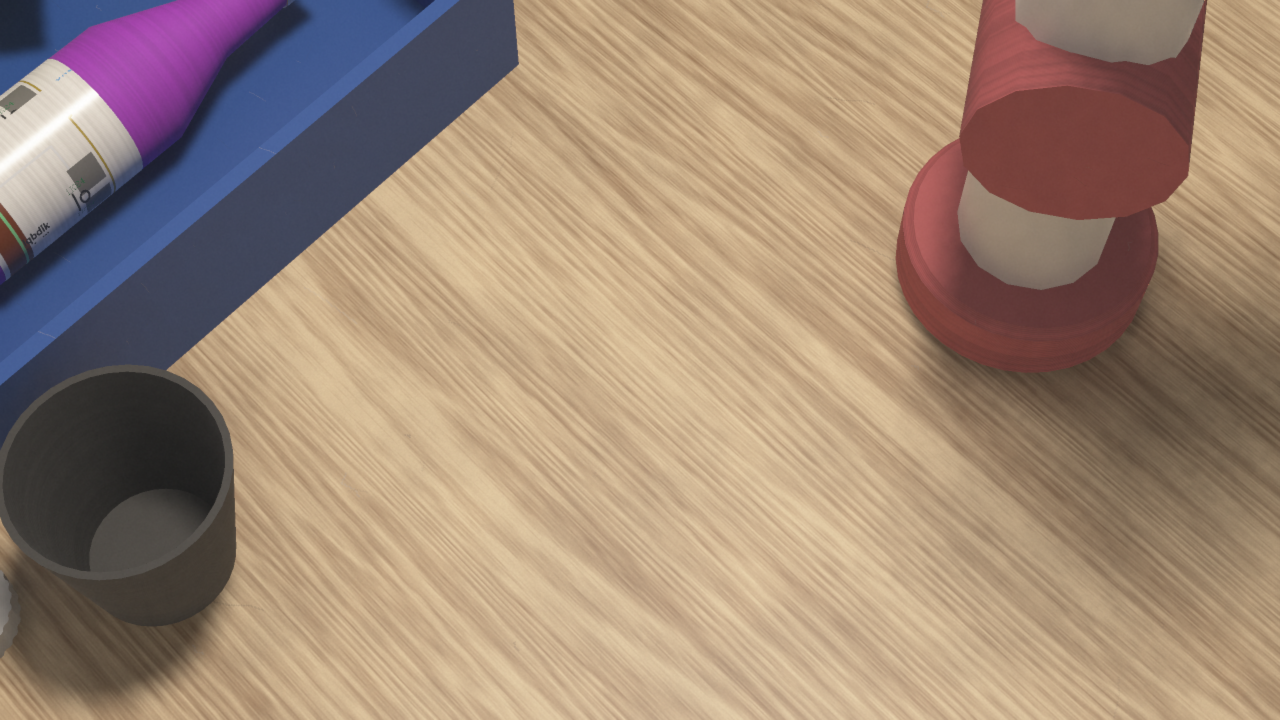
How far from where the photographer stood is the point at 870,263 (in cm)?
86.9

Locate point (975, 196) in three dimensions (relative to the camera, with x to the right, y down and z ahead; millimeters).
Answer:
(133, -65, 802)

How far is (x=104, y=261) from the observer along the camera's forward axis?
0.866 m

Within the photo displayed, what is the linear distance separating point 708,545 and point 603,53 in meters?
0.247

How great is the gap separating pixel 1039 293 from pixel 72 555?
15.67 inches

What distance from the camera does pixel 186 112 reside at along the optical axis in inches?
34.06

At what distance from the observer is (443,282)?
0.865 metres

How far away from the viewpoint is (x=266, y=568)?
80.3 cm

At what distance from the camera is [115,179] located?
853mm

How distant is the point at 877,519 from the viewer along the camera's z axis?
81.3 centimetres

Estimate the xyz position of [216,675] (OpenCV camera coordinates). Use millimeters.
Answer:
(-164, 122, 782)

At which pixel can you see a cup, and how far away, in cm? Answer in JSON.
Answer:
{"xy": [125, 491], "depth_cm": 80.8}

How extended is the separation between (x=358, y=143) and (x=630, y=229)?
0.402 feet

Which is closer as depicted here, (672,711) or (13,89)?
(672,711)

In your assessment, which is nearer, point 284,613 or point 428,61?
point 284,613

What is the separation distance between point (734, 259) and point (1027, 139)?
187mm

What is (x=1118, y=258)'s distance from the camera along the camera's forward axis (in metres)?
0.830

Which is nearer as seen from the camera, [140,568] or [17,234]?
[140,568]
